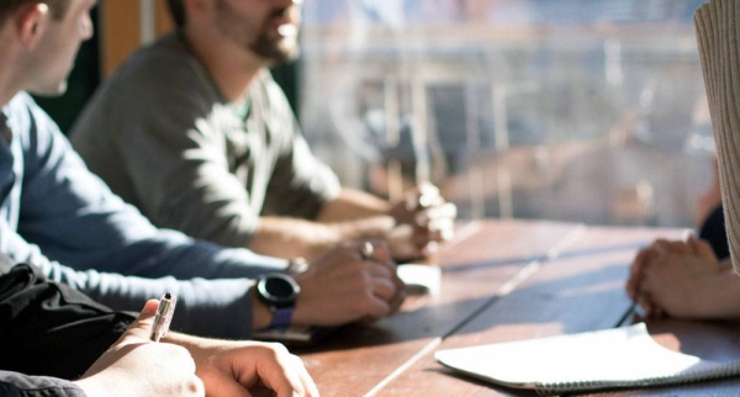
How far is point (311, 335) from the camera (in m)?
1.757
